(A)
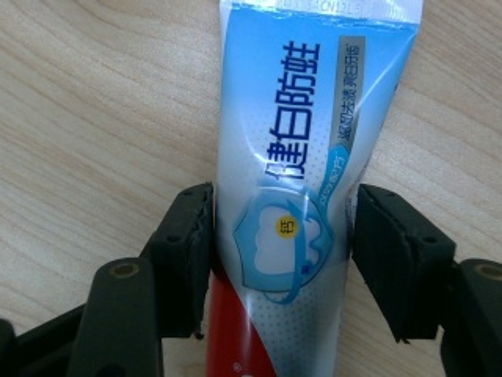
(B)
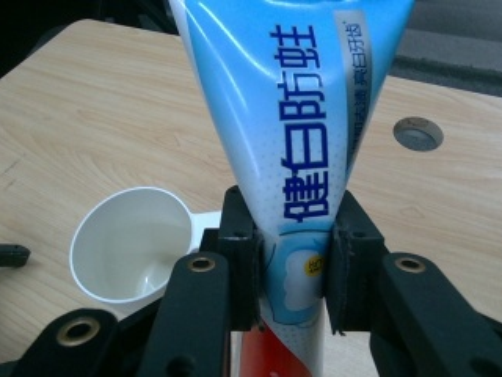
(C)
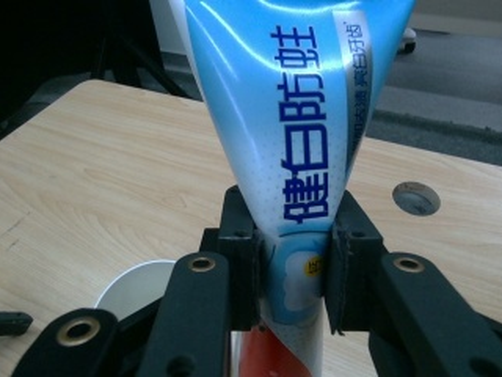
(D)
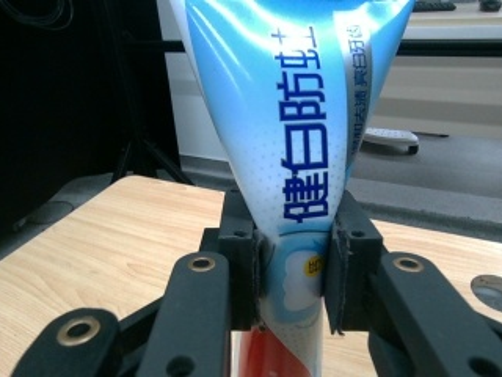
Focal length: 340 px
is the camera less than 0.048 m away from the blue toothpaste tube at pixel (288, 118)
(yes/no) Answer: no
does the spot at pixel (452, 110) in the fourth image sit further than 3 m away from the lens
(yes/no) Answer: no
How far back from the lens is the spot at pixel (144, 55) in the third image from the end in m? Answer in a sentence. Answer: Measured from the camera, the spot at pixel (144, 55) in the third image from the end is 0.483 m away.
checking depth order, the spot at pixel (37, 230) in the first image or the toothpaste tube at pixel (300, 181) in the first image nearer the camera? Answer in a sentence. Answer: Checking the spot at pixel (37, 230) in the first image against the toothpaste tube at pixel (300, 181) in the first image, the one with less depth is the toothpaste tube at pixel (300, 181) in the first image.
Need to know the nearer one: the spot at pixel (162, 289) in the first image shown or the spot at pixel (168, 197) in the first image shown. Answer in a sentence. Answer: Of the two, the spot at pixel (162, 289) in the first image shown and the spot at pixel (168, 197) in the first image shown, the one nearest the camera is the spot at pixel (162, 289) in the first image shown.
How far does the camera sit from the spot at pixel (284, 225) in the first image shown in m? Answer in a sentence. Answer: Along the camera's viewing axis, the spot at pixel (284, 225) in the first image shown is 0.089 m out.
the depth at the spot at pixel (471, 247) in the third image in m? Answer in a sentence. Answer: The estimated depth of the spot at pixel (471, 247) in the third image from the camera is 0.328 m.
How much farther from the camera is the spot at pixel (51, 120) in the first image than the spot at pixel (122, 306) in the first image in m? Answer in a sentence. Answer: How much farther the spot at pixel (51, 120) in the first image is than the spot at pixel (122, 306) in the first image from the camera: 0.056 m.
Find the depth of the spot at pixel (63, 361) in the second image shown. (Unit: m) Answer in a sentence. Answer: In camera coordinates, the spot at pixel (63, 361) in the second image shown has a depth of 0.050 m.
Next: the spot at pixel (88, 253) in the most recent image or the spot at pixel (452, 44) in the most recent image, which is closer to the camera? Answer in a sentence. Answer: Of the spot at pixel (88, 253) in the most recent image and the spot at pixel (452, 44) in the most recent image, the lower depth value goes to the spot at pixel (88, 253) in the most recent image.
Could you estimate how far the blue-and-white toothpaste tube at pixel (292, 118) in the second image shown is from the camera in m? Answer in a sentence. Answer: The distance from the camera to the blue-and-white toothpaste tube at pixel (292, 118) in the second image shown is 0.072 m.
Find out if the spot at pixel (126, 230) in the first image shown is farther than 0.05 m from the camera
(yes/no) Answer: yes
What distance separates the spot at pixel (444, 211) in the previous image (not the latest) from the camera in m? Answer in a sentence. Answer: From the lens, the spot at pixel (444, 211) in the previous image (not the latest) is about 0.358 m away.
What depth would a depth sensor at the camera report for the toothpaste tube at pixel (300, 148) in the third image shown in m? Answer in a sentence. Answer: Seen from the camera, the toothpaste tube at pixel (300, 148) in the third image shown lies at a depth of 0.074 m.
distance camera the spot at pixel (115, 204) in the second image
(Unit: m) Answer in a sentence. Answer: The depth of the spot at pixel (115, 204) in the second image is 0.225 m.
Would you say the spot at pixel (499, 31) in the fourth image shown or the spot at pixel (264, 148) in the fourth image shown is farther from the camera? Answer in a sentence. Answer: When the spot at pixel (499, 31) in the fourth image shown and the spot at pixel (264, 148) in the fourth image shown are compared by camera distance, the farther is the spot at pixel (499, 31) in the fourth image shown.
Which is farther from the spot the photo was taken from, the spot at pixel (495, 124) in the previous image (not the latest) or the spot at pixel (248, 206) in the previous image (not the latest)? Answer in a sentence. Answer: As for the spot at pixel (495, 124) in the previous image (not the latest) and the spot at pixel (248, 206) in the previous image (not the latest), the farther away is the spot at pixel (495, 124) in the previous image (not the latest).
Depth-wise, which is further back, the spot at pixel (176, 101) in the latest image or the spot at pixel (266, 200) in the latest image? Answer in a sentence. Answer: Between the spot at pixel (176, 101) in the latest image and the spot at pixel (266, 200) in the latest image, the more distant from the lens is the spot at pixel (176, 101) in the latest image.
